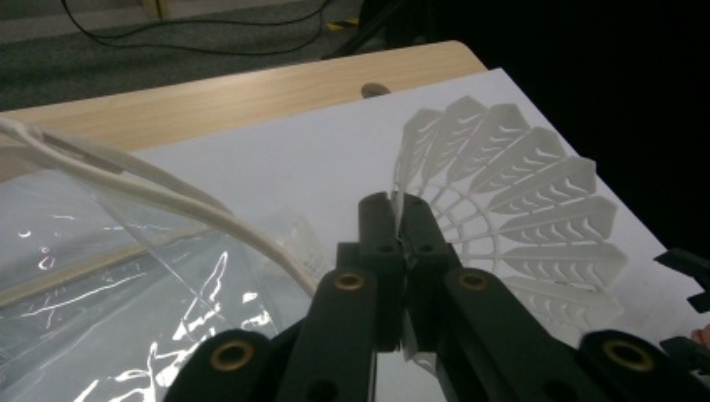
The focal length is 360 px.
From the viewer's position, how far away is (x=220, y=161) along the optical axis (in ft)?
1.281

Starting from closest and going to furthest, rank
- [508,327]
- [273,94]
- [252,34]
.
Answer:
[508,327] < [273,94] < [252,34]

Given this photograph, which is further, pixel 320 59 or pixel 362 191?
pixel 320 59

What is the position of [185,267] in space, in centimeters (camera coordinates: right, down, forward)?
(-15.5, 6.0, 32.8)

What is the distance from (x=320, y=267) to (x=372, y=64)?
0.375m

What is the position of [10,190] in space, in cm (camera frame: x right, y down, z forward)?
(-30.7, -1.0, 32.1)

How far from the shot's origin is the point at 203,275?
1.082 feet

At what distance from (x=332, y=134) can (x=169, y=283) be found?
0.803 ft

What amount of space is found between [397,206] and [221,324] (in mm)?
267

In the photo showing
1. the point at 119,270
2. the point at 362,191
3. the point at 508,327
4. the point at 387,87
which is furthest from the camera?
the point at 387,87

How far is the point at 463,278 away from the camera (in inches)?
2.79

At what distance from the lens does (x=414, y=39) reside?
160.5cm

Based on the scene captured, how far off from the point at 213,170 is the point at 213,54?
1.179 metres

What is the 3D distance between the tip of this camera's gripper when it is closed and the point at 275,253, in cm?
6.0

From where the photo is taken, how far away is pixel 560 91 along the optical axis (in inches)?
37.01

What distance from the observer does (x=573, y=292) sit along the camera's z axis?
0.433 ft

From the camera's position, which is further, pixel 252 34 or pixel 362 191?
pixel 252 34

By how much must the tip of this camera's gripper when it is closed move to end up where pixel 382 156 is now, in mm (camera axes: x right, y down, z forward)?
(24, -63, 344)

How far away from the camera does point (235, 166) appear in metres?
0.393

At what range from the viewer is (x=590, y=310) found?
126 millimetres

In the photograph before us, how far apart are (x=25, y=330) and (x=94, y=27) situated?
138.6cm

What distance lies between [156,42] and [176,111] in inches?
44.44

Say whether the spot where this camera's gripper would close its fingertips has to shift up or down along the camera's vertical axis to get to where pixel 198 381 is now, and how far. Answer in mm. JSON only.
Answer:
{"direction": "down", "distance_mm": 18}

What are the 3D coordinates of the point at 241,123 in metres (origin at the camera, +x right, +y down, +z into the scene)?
(-0.141, -0.097, 0.450)

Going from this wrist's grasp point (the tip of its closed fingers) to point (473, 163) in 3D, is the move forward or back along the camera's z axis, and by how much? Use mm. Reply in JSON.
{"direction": "forward", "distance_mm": 34}

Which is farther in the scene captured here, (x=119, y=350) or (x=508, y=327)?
(x=119, y=350)

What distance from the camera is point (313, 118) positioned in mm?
458
